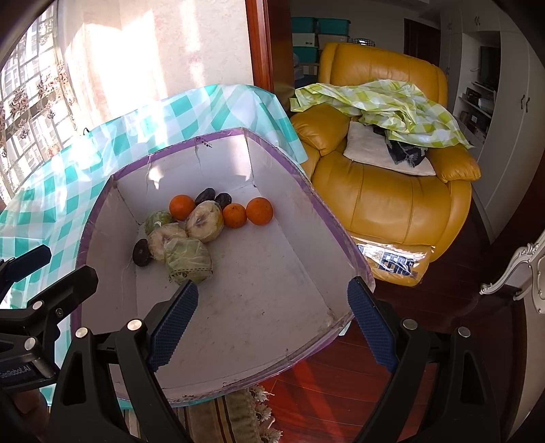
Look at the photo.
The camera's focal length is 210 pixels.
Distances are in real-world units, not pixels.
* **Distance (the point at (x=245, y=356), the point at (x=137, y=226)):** 29.0cm.
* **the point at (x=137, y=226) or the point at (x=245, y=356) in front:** The point at (x=245, y=356).
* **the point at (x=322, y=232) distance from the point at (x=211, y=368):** 18.4cm.
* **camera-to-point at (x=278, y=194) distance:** 27.8cm.
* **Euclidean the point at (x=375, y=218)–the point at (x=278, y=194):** 59.6cm.
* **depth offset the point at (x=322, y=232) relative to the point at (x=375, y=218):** -55.2cm.
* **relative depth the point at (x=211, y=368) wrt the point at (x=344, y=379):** -48.5cm.
